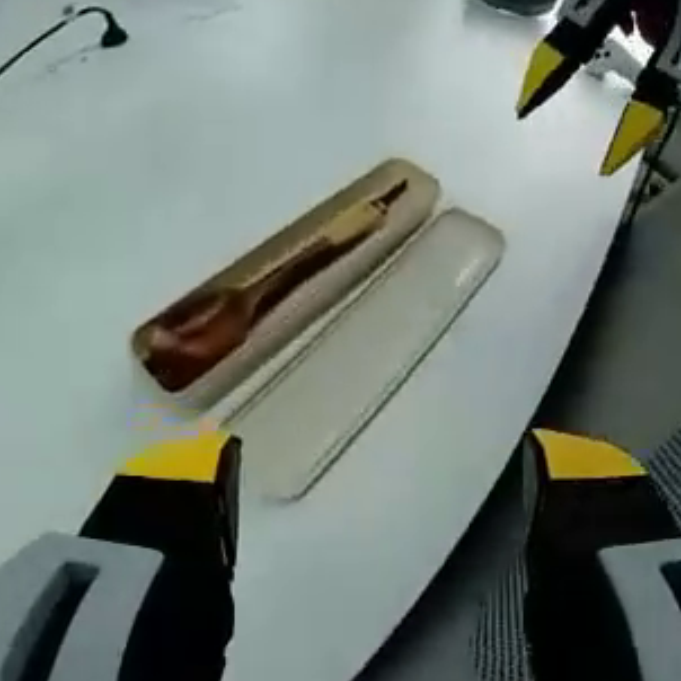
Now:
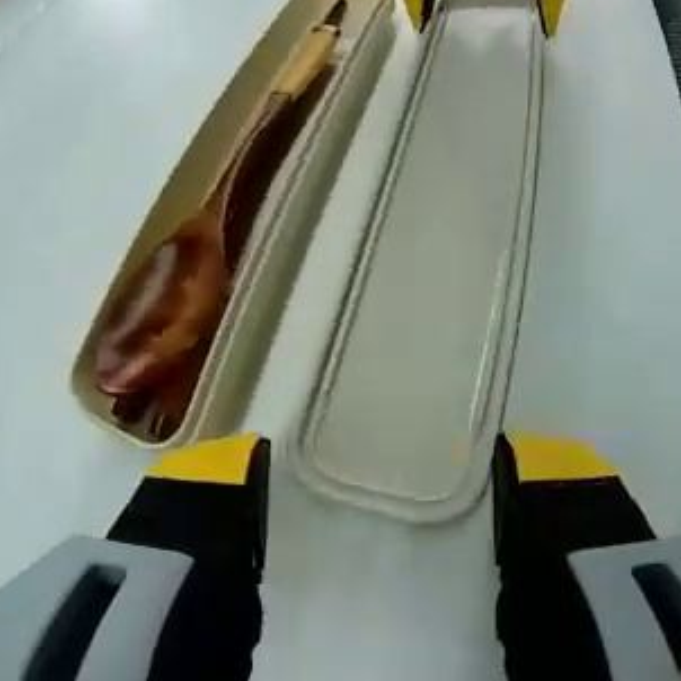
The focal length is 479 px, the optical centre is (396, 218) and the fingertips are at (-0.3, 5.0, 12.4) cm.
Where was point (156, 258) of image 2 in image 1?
[213, 299]
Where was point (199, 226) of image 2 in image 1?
[243, 294]
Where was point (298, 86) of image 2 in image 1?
[340, 240]
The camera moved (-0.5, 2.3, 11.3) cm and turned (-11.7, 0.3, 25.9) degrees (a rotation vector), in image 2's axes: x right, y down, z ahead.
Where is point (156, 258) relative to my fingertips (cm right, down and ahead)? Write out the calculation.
Same point in image 1: (213, 299)
Lens distortion: too large to triangulate
Depth ~ 14.2 cm
Right of the camera ~ -7.8 cm
Down from the camera ~ 1.3 cm
Offset = (right, down, depth) - fingertips = (-7.8, 1.3, 14.2) - (-0.3, 5.0, 12.4) = (-7.5, -3.7, 1.8) cm
Between the fingers? no
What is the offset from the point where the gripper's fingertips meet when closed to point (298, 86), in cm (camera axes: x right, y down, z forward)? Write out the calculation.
Same point in image 1: (340, 240)
Lens distortion: small
Without the rotation = (340, 240) rotated by (11.7, -0.3, -25.9) degrees = (331, 168)
Shift in y = 168 - 86 = 82 px
Pixels from centre = 168 - 218 = -50 px
Depth = (focal length * move down - pixels from centre * move ahead) / shift = (479 * 2.3 - (-50) * 11.3) / 82 = (1101.7 - (-565)) / 82 = 1666.7 / 82 = 20.3 cm
Right of the camera ~ -4.3 cm
Down from the camera ~ -5.8 cm
Offset = (right, down, depth) - fingertips = (-4.3, -5.8, 20.3) - (-0.3, 5.0, 12.4) = (-4.0, -10.8, 7.9) cm
Between the fingers? no
